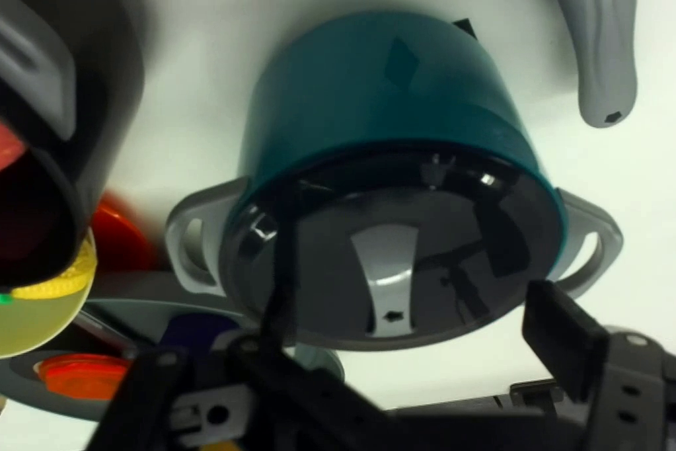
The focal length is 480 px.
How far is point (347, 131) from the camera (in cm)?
12.5
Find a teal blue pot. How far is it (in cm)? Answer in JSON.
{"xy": [388, 161], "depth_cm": 12.3}
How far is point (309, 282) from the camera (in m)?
0.156
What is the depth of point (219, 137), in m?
0.221
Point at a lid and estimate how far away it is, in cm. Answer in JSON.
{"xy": [432, 222], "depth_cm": 13.8}
